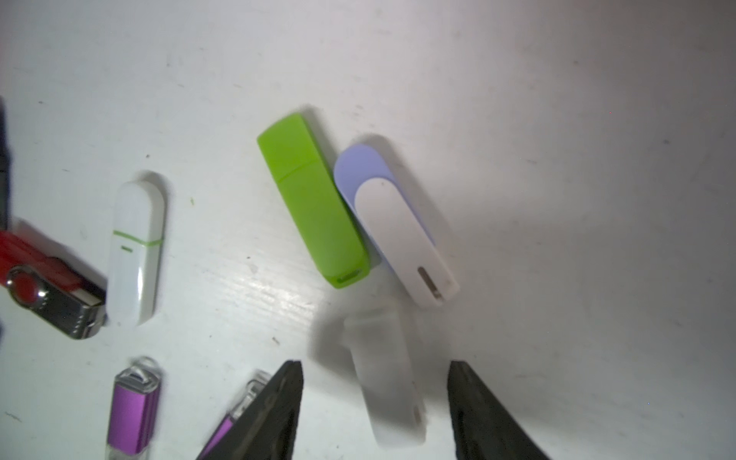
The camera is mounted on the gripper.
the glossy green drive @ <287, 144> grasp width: 18 mm.
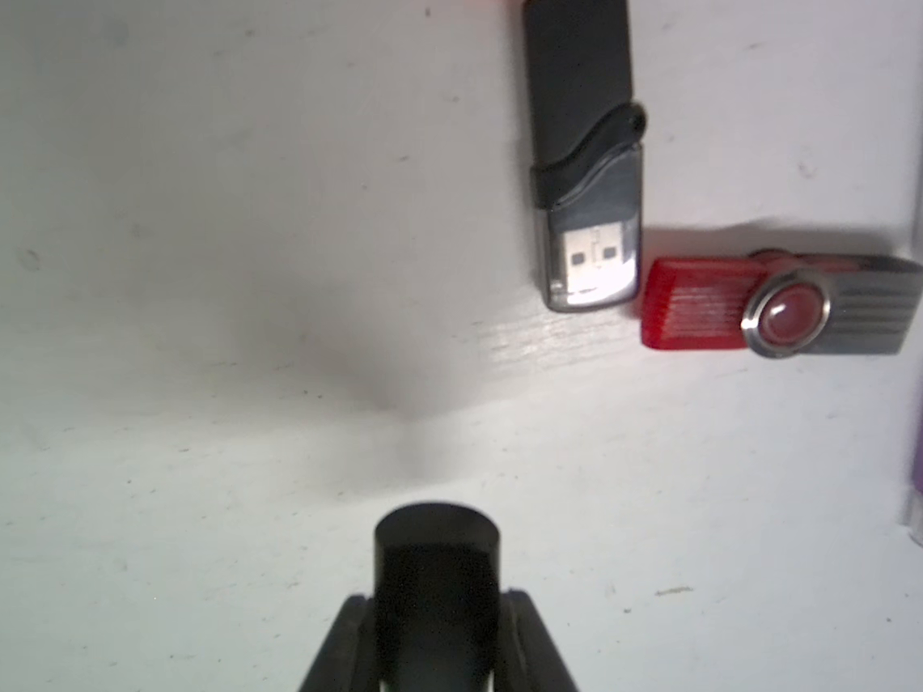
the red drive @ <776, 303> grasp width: 19 mm.
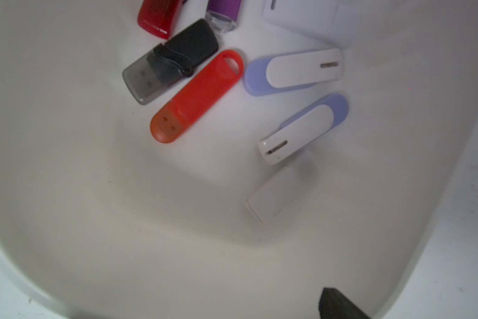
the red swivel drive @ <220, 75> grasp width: 18 mm.
